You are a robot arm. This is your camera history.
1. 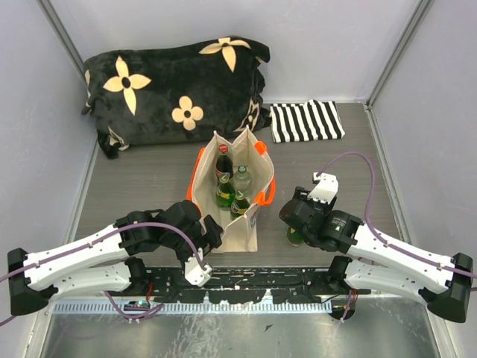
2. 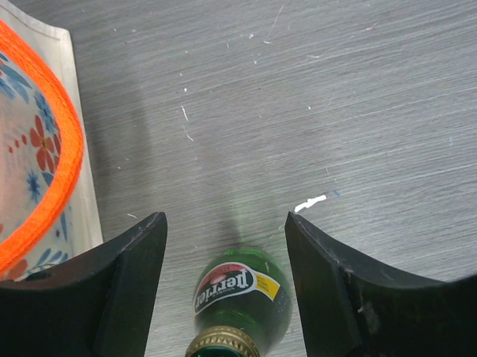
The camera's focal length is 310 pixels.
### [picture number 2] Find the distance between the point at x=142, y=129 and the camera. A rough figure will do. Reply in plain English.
The distance between the lens and the point at x=142, y=129 is 310 millimeters.

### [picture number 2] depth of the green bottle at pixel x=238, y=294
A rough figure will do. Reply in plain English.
The camera sees the green bottle at pixel x=238, y=294 at a depth of 148 millimeters.

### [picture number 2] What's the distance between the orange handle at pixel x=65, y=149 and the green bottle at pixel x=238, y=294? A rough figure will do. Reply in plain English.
Taking depth into account, the orange handle at pixel x=65, y=149 and the green bottle at pixel x=238, y=294 are 136 millimeters apart.

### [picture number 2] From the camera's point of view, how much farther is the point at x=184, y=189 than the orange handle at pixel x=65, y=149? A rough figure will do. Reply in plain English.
The camera's distance to the point at x=184, y=189 is greater than its distance to the orange handle at pixel x=65, y=149 by 110 millimeters.

